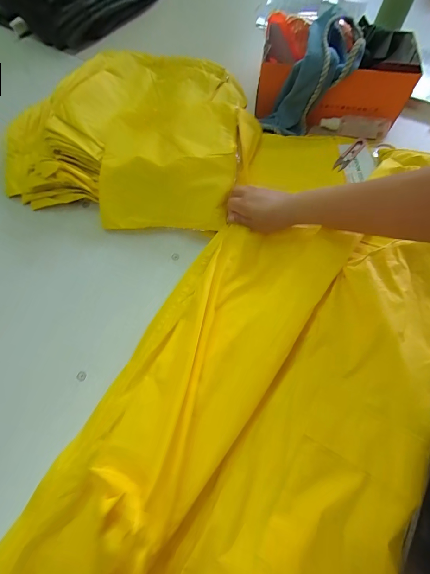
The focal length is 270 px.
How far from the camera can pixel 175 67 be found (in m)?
0.587

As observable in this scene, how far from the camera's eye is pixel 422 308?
16.80 inches

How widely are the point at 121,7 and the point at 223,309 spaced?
935 mm

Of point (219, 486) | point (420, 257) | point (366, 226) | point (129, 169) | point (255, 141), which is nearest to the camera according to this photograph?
point (219, 486)

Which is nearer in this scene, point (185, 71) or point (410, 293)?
point (410, 293)

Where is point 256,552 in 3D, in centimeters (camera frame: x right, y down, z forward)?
(4.5, 29.1, 29.8)

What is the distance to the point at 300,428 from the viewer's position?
35.5cm

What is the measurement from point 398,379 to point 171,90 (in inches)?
25.68

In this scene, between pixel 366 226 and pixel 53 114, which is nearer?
pixel 366 226

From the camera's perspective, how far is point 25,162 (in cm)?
54.1

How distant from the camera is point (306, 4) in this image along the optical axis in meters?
0.908

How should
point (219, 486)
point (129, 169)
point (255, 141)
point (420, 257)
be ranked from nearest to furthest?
1. point (219, 486)
2. point (420, 257)
3. point (129, 169)
4. point (255, 141)

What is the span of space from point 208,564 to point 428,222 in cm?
46.4

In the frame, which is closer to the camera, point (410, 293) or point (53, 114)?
point (410, 293)

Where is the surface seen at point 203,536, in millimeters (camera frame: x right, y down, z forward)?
(-14, 287, 313)

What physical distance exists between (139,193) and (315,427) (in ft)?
1.513

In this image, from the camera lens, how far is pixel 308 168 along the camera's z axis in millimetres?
566

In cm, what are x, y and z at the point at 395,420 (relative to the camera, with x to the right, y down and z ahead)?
(22.5, 16.6, 34.1)

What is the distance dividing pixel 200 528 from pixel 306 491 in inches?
5.24

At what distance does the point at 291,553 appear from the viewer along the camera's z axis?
29.7 cm

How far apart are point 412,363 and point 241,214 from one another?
12.91 inches

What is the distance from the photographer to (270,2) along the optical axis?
0.854 metres

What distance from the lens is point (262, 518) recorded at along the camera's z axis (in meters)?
0.314
